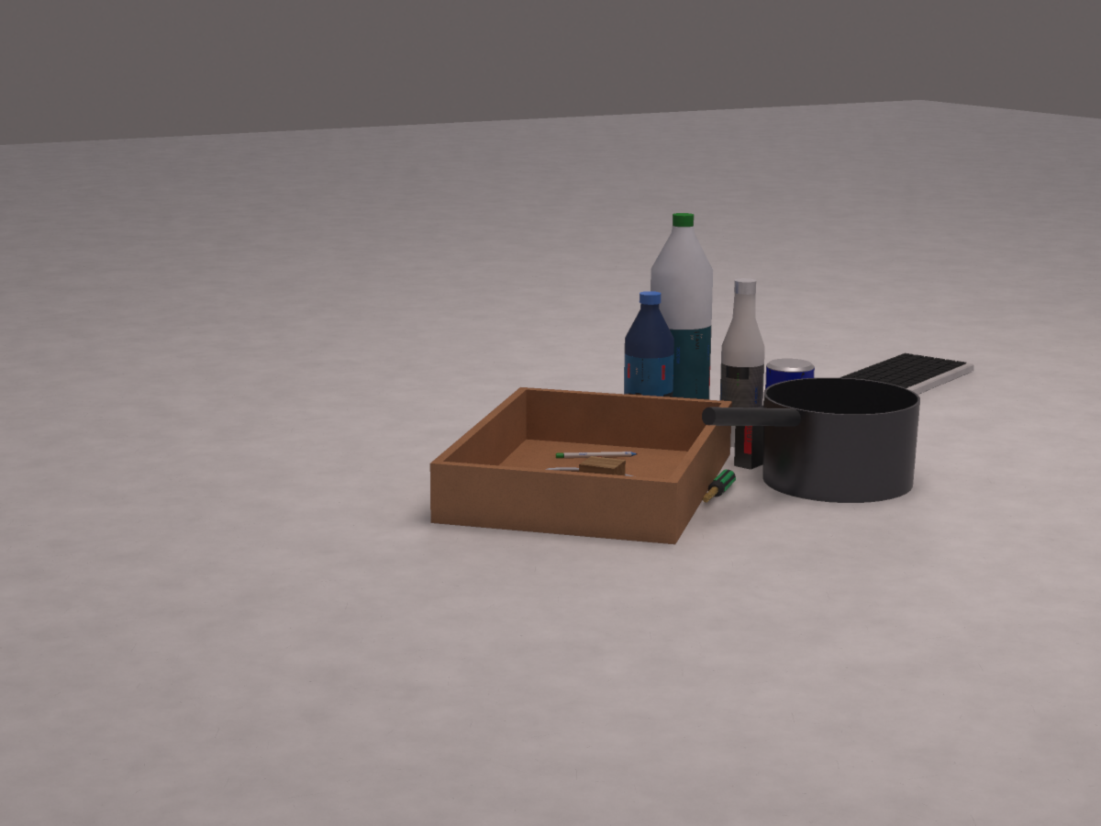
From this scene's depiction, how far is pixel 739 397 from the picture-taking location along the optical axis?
8.102 ft

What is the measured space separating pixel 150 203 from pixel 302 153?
1.250 m

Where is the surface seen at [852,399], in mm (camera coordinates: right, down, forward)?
(406, -18, 2400)

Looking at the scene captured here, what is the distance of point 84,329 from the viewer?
10.621 ft

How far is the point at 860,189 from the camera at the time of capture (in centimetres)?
519.4

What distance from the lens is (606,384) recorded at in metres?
2.848

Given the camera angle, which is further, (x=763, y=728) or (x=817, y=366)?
(x=817, y=366)

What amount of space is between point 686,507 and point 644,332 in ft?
1.293

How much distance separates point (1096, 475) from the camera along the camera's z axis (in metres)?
2.363

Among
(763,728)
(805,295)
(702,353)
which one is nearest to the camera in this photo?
(763,728)

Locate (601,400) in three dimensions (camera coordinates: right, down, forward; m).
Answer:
(0.070, -0.017, 2.471)

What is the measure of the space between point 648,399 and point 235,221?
2313 mm

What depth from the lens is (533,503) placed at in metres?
2.113

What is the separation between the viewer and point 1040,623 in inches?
72.50

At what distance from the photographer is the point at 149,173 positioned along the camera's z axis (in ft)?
17.991

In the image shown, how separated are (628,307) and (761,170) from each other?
231.2 cm

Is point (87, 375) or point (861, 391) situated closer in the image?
point (861, 391)
